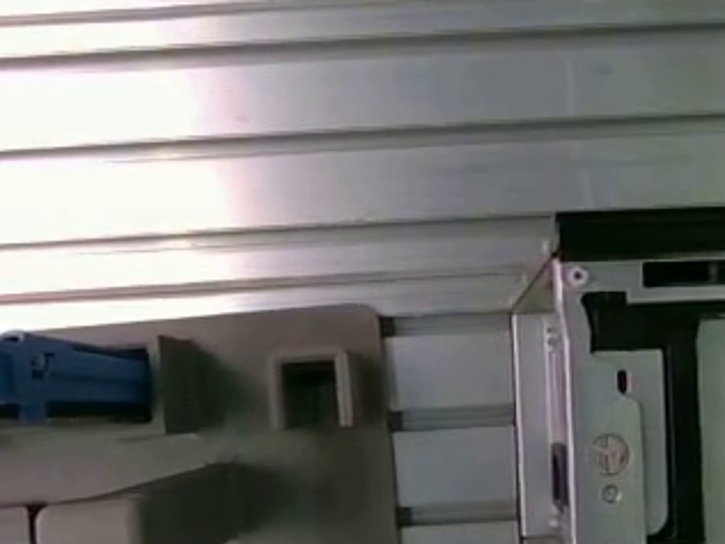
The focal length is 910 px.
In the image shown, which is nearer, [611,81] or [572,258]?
[572,258]

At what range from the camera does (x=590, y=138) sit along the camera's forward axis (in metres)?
0.383

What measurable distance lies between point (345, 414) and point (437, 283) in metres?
0.077

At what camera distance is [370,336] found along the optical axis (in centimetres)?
37.6

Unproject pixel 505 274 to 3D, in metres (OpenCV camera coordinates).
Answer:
(0.060, 0.001, 0.379)

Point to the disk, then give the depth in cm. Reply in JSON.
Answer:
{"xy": [37, 375], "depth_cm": 25.9}

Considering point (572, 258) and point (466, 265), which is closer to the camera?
point (572, 258)

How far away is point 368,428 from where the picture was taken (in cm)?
37.1

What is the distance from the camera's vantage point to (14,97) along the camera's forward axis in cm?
41.0

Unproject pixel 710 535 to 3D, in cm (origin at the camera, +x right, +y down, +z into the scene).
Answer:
(8.4, 6.4, 20.8)

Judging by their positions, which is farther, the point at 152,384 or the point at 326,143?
the point at 326,143

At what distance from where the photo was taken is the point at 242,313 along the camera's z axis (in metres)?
0.382

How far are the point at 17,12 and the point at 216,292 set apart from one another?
14.7 centimetres

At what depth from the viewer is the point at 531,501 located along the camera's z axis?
0.353m

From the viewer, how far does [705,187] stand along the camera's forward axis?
1.231 feet

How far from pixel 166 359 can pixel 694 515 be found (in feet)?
0.697

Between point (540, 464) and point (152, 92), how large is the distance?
0.225m

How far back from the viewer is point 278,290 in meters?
0.388
